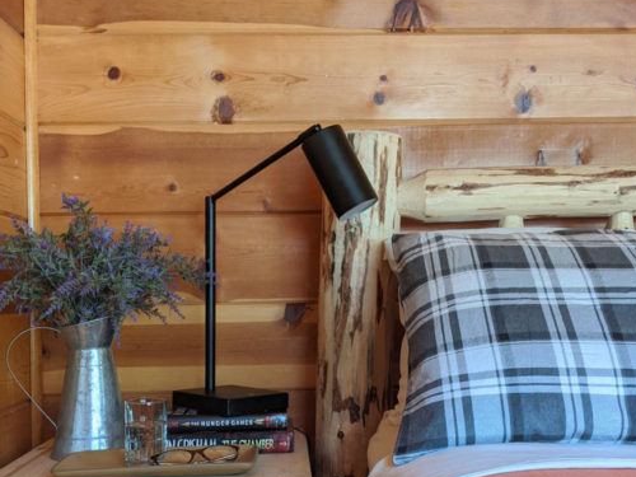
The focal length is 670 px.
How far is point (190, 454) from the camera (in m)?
1.072
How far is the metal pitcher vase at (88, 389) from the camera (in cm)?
115.9
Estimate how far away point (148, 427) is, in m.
1.067
